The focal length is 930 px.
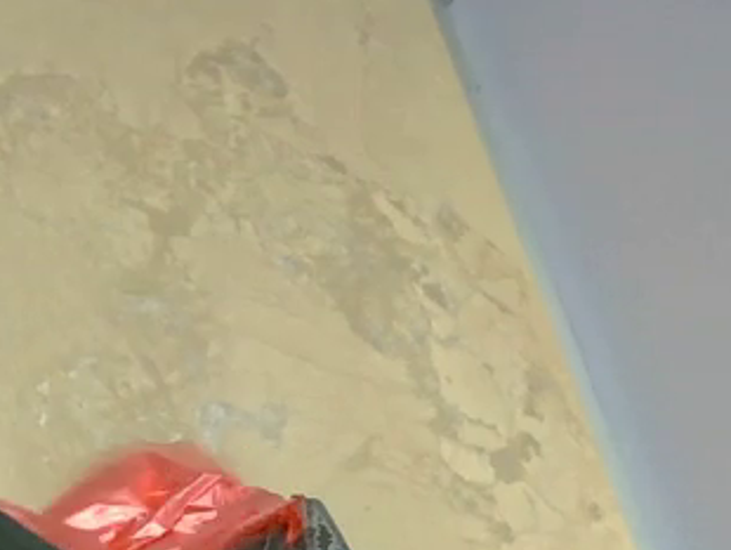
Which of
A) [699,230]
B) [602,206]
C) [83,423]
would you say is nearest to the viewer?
[83,423]

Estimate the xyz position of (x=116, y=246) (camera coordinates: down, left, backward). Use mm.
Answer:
(-16, 148, -550)

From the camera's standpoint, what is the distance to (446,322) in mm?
648

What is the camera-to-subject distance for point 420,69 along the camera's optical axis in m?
0.76

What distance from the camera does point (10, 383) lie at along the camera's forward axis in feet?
1.57

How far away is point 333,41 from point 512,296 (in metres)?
0.23

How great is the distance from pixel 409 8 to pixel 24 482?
506 mm

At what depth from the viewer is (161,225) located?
0.57 m

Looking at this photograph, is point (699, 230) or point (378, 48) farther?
point (378, 48)

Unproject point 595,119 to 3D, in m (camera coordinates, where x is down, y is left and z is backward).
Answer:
(-0.111, -0.166, -0.712)

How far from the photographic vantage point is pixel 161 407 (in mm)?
514

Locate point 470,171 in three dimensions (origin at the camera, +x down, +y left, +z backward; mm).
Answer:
(-77, -79, -734)

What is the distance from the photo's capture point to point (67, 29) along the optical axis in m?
0.61

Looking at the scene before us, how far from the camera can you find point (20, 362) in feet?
1.59

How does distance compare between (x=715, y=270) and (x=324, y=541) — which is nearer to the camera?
(x=324, y=541)

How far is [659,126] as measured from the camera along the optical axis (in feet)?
2.19

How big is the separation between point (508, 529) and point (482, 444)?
58 mm

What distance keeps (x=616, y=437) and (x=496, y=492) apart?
12.3 centimetres

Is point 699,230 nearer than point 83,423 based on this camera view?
No

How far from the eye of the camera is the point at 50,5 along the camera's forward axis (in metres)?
0.61

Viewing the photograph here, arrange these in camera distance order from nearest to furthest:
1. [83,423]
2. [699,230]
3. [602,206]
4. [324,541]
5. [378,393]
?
1. [324,541]
2. [83,423]
3. [378,393]
4. [699,230]
5. [602,206]

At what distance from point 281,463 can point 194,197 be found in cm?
18.1

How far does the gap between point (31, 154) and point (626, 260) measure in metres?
0.41
